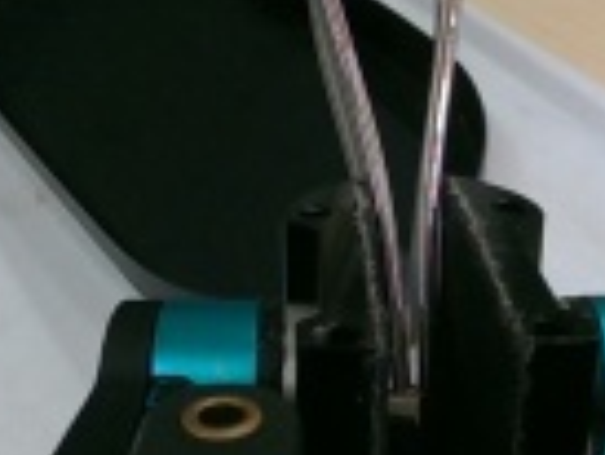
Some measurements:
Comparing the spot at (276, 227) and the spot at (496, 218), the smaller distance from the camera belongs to the spot at (496, 218).
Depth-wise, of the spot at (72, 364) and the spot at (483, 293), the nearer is the spot at (483, 293).
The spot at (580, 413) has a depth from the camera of 7.8 centimetres.
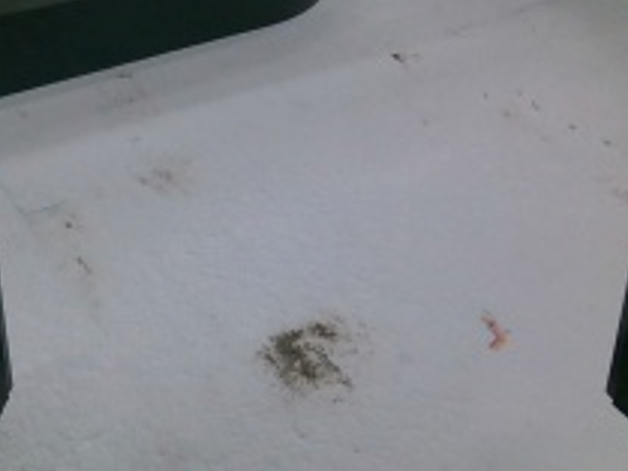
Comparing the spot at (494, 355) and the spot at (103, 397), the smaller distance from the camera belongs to the spot at (103, 397).
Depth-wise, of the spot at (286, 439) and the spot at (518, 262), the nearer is the spot at (286, 439).
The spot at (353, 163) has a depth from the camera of 23.5 centimetres.
